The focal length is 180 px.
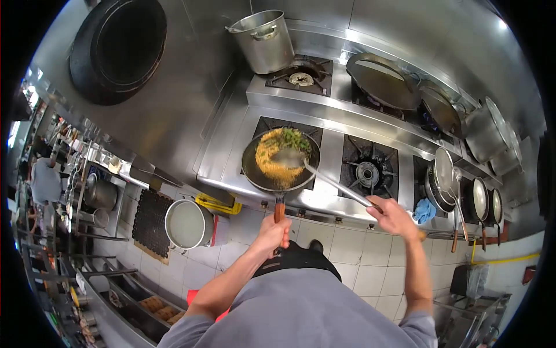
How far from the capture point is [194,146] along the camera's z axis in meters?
0.700

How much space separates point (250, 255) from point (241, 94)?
2.662 feet

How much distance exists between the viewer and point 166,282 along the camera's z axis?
1206 millimetres

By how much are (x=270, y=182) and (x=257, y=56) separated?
0.568 metres

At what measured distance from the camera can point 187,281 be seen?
1.207 m

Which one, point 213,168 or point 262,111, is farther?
point 262,111

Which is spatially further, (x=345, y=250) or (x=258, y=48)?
(x=345, y=250)

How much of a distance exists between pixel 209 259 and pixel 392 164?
58.48 inches

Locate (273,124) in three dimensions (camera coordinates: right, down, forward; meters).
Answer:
(-0.030, -0.234, 0.806)

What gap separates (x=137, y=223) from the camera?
1.371 meters

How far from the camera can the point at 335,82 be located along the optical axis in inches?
30.44

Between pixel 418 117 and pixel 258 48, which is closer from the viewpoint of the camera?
pixel 258 48

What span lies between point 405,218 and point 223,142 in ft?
2.497

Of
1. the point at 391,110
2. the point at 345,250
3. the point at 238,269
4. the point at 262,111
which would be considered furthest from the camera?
the point at 345,250

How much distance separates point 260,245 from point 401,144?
0.866 meters

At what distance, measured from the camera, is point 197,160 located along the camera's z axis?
717mm

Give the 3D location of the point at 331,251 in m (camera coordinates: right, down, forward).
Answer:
(0.426, 0.634, 1.338)

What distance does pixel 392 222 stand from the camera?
1.127 ft

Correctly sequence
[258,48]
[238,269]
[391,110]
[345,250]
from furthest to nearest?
[345,250] → [391,110] → [258,48] → [238,269]

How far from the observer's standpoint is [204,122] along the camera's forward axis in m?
0.708

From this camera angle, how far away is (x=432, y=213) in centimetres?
59.6

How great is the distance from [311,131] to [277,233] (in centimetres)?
54.2

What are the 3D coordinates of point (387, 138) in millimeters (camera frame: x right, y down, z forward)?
(557, -193, 791)
